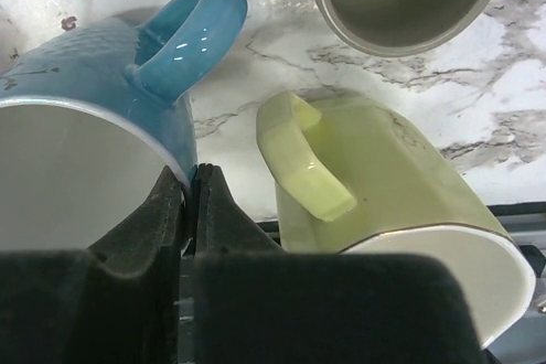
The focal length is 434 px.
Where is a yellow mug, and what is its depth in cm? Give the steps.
Pixel: (388, 172)
Endpoints: (257, 140), (533, 272)
Size in the image = √((533 − 257)² + (272 − 140)²) = 306 px
True size ≈ 10.3 cm
Depth = focal length × true size ÷ size in the image = 434 × 10.3 ÷ 306 = 14.6 cm
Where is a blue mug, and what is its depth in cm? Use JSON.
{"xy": [68, 129], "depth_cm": 17.6}
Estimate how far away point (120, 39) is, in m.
0.154
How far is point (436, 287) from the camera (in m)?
0.031
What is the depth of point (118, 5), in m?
0.210
